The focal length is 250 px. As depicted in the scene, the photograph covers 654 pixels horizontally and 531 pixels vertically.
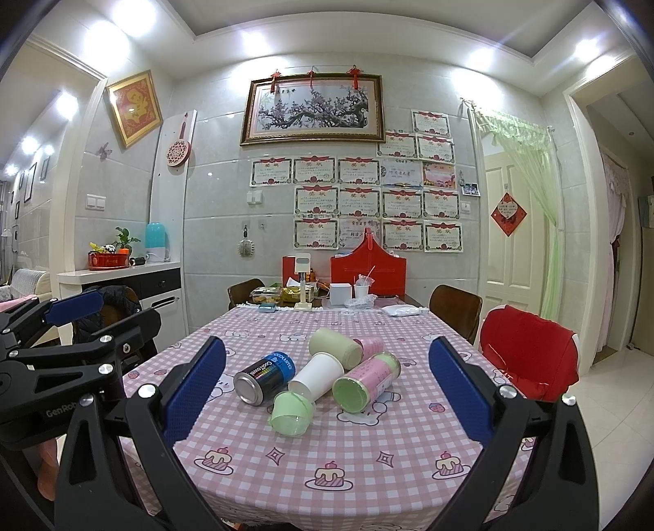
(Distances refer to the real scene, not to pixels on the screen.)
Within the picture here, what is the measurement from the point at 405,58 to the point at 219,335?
7.200ft

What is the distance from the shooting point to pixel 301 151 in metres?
1.508

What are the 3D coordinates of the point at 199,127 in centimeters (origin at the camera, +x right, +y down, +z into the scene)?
(-95.8, -106.2, 153.4)

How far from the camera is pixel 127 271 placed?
106.7 cm

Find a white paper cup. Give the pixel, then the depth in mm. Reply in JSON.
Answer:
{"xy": [317, 375], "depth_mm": 399}

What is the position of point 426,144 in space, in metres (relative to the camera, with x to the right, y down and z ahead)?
(0.671, -0.815, 1.453)

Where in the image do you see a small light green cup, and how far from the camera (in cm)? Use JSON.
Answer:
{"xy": [291, 411], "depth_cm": 29.5}

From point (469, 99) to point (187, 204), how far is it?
2.278 m

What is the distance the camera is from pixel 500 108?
4.538 ft

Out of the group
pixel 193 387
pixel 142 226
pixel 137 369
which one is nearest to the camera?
pixel 193 387

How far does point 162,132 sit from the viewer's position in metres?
1.514

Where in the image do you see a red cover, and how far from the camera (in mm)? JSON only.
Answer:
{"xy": [526, 351], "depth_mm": 543}

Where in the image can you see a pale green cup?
[334, 348]

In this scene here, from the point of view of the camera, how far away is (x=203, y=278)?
1606 millimetres

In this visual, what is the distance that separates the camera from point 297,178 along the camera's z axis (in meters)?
1.523

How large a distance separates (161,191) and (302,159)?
1092 millimetres

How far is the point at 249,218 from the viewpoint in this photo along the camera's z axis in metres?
1.558

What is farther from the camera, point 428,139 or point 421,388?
point 428,139

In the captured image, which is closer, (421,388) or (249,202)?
(421,388)

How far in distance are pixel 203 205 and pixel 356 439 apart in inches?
66.69

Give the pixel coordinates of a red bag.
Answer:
(368, 269)

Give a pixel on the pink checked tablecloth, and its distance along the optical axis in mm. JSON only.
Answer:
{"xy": [327, 440], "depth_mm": 293}

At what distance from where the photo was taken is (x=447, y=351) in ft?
0.304
